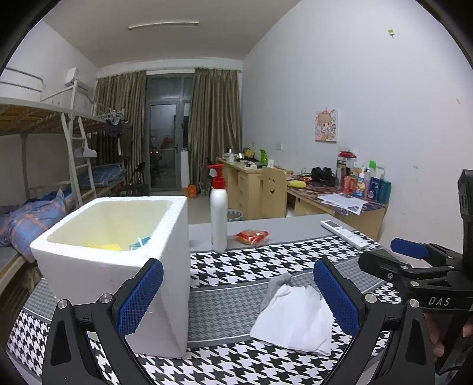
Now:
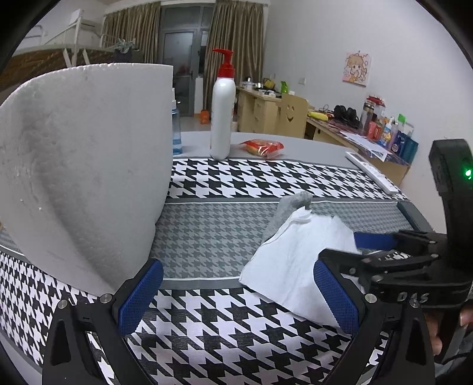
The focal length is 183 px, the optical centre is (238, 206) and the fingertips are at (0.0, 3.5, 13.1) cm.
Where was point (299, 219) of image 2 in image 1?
[282, 294]
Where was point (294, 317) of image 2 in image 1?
[287, 351]
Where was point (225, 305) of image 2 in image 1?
[243, 350]
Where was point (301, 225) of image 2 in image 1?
[284, 296]
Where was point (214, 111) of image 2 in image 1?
[213, 217]
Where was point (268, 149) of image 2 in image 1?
[256, 239]
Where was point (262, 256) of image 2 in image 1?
[261, 320]
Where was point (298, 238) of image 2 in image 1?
[283, 306]
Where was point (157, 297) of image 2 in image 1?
[200, 352]
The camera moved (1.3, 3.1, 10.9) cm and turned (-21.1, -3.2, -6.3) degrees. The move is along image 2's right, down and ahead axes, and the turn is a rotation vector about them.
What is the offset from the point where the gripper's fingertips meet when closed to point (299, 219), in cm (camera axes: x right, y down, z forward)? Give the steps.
Match in image 1: (282, 294)
Lens distortion: too large to triangulate
Depth by eye ≈ 17.4 cm
Right of the camera ≈ 6.0 cm
Down from the camera ≈ 1.4 cm
Offset = (right, down, depth) - fingertips = (6.0, 1.4, 17.4) - (0.0, 3.5, 13.1) = (6.0, -2.1, 4.3) cm
Between the fingers? no
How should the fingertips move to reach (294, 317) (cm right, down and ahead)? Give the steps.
Match in image 1: (287, 351)
Lens distortion: too large to triangulate
Depth by eye ≈ 12.6 cm
Right of the camera ≈ 4.7 cm
Down from the camera ≈ 9.3 cm
Offset = (right, down, depth) - fingertips = (4.7, 9.3, 12.6) - (0.0, 3.5, 13.1) = (4.7, 5.8, -0.5) cm
Between the fingers? no
